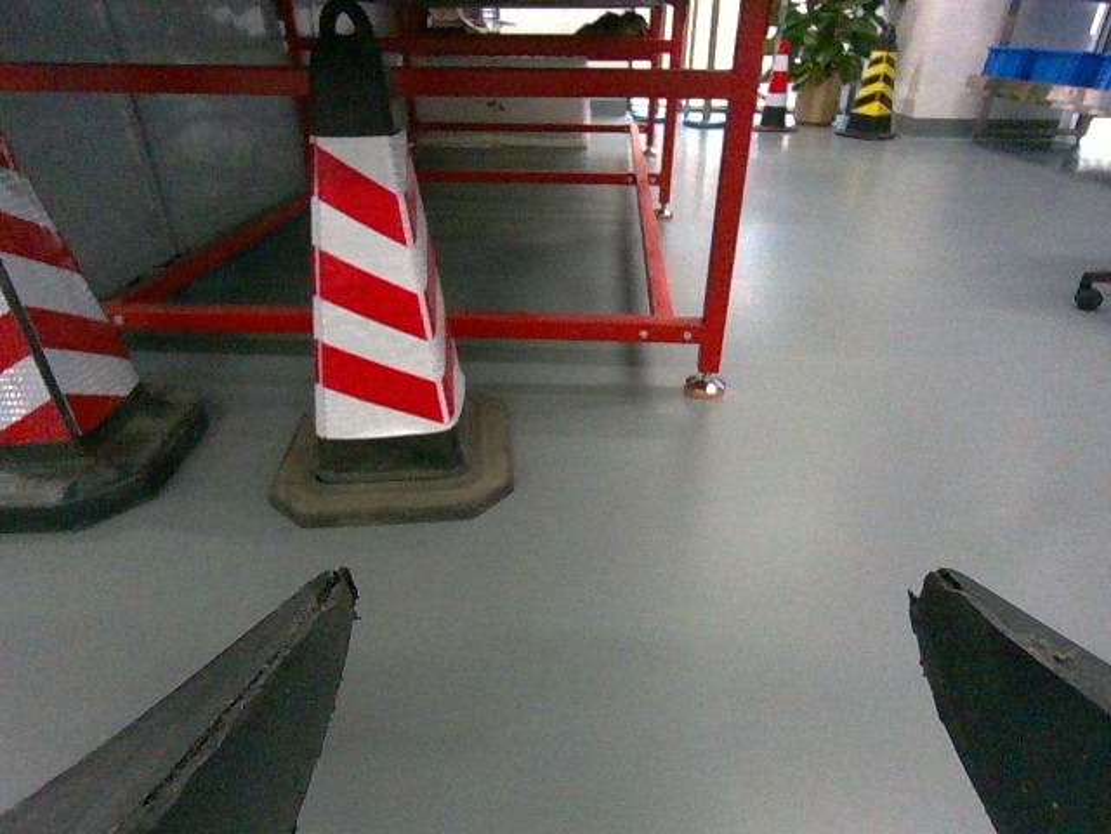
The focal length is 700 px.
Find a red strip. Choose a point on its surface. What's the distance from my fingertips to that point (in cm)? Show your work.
Where the fingertips would meet: at (628, 588), depth ≈ 10.1 cm
Red strip: at (341, 186), depth ≈ 88.5 cm
Ahead = object depth − fingertip depth = 88.5 − 10.1 = 78.4 cm
Right of the fingertips ≈ -29.6 cm
Down from the fingertips ≈ -33.5 cm
Straight-line distance = √(ahead² + right² + down²) = √(78.4² + (-29.6)² + (-33.5)²) = 90.2 cm
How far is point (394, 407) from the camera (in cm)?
100.8
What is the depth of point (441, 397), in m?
1.012
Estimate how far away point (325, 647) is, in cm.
9.3
